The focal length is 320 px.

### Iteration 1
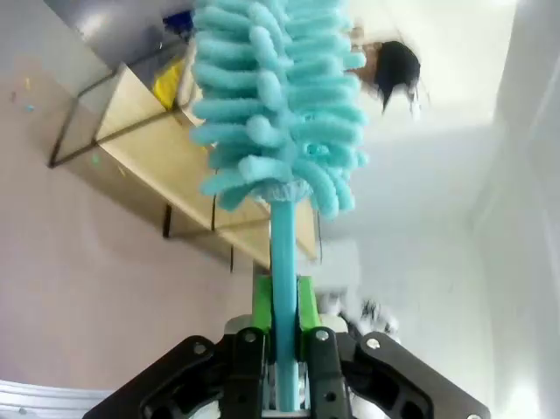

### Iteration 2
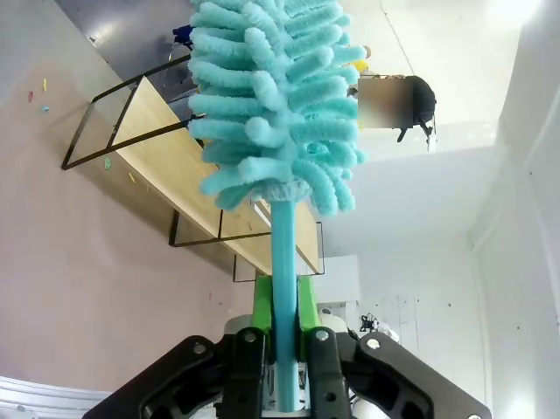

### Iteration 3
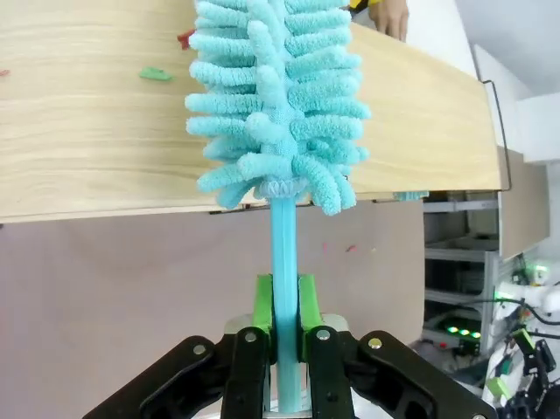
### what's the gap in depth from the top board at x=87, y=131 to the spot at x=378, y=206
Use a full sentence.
Seen from the camera, the spot at x=378, y=206 lies further off than the top board at x=87, y=131 by about 58.2cm.

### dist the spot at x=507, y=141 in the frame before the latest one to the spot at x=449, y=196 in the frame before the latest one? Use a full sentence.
The segment joining the spot at x=507, y=141 in the frame before the latest one and the spot at x=449, y=196 in the frame before the latest one has a length of 78.4cm.

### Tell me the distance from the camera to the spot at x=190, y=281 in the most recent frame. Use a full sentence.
The camera sees the spot at x=190, y=281 in the most recent frame at a depth of 55.2cm.

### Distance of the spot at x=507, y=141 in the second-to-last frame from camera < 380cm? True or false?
True

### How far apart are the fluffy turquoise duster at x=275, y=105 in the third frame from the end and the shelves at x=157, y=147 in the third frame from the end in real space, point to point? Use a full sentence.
The estimated distance from the shelves at x=157, y=147 in the third frame from the end to the fluffy turquoise duster at x=275, y=105 in the third frame from the end is 60.5cm.

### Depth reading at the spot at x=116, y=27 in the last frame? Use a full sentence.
In camera coordinates, the spot at x=116, y=27 in the last frame has a depth of 19.1cm.

